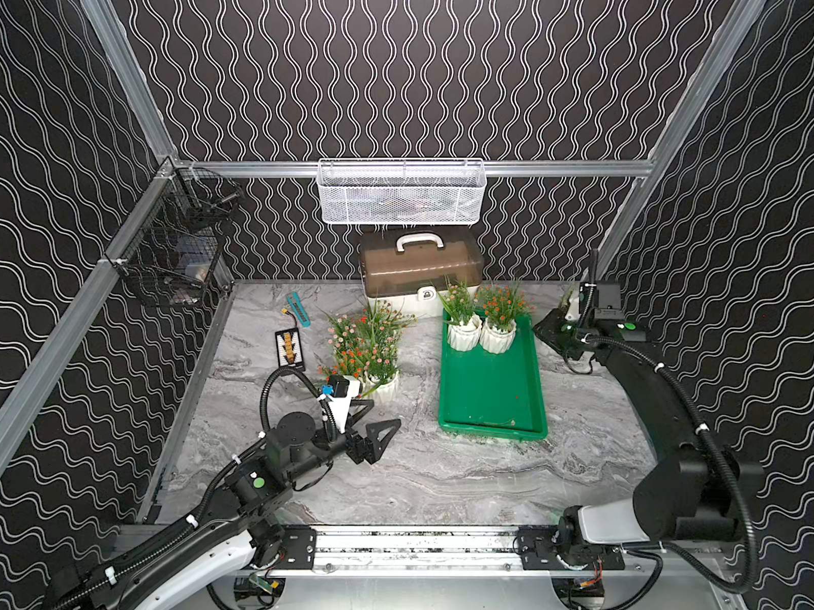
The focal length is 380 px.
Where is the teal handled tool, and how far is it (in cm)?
(304, 316), 112.9 cm
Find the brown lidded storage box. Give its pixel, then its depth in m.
(409, 267), 0.968 m
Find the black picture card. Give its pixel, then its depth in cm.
(291, 359), 102.3 cm
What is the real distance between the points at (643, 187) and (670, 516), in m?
0.846
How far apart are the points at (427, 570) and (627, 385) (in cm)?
52.1
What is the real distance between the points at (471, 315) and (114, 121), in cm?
90.5
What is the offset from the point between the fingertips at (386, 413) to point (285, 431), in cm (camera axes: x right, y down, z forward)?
-14.9, -1.1, -16.1
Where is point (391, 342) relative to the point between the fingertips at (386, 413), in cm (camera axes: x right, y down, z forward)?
1.0, -12.3, 18.3
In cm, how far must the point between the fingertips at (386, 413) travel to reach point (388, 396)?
22.6
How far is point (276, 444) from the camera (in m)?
0.542
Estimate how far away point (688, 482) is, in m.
0.416
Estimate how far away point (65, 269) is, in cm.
63.8
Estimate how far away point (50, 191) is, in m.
0.608
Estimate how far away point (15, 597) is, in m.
0.550
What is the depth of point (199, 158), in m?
0.944
